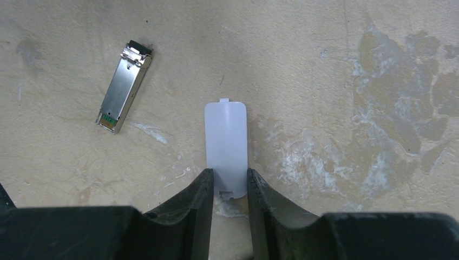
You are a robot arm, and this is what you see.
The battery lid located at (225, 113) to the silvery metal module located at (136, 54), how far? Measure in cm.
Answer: 6.2 centimetres
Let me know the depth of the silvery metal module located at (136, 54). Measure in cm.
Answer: 13.6 centimetres
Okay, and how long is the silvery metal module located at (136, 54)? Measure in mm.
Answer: 57 millimetres
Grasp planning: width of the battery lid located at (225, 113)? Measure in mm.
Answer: 26 millimetres
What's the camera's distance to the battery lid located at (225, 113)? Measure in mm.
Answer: 145 millimetres
